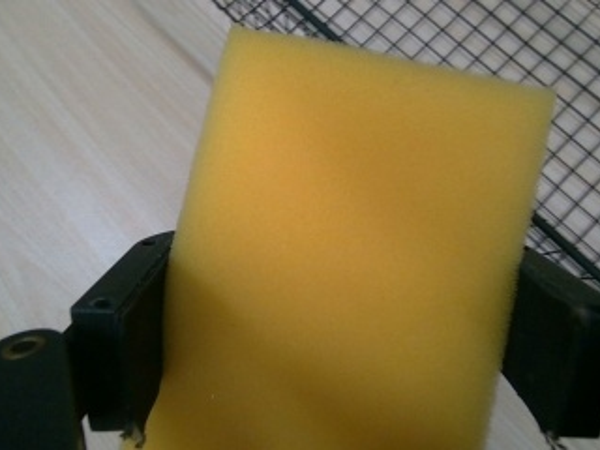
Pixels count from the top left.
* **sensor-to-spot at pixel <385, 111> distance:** 8cm.
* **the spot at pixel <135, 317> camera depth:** 7cm.
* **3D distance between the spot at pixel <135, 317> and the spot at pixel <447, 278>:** 6cm.
